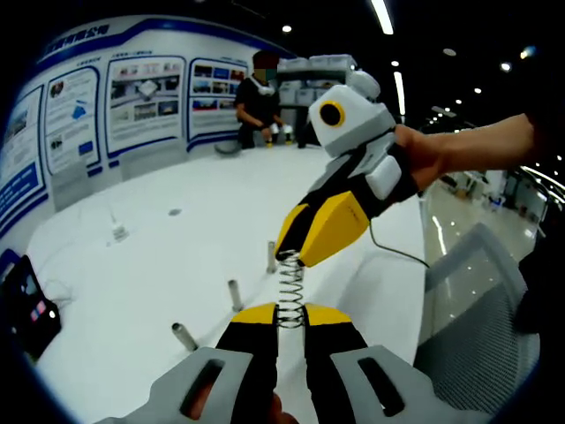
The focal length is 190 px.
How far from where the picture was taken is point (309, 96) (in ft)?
7.332

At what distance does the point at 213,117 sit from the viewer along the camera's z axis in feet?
6.717

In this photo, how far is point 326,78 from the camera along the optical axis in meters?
2.145

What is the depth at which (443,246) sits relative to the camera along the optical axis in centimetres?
152.1

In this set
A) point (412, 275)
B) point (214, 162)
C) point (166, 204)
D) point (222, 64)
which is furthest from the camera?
point (222, 64)

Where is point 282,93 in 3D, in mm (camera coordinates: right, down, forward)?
(-53, -1891, 2426)

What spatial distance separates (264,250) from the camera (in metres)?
0.348

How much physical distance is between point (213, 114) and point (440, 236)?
3.250m

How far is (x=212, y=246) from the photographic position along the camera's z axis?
34.2cm

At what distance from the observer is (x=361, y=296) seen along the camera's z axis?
25.8 cm

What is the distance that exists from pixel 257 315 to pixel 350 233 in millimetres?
71

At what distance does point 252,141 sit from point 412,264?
1415 millimetres

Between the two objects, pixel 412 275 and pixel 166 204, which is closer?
pixel 412 275

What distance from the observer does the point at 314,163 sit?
1012mm

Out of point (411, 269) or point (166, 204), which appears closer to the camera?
point (411, 269)

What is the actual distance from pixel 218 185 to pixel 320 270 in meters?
0.480

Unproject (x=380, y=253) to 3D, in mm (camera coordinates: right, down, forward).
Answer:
(197, 78, 351)
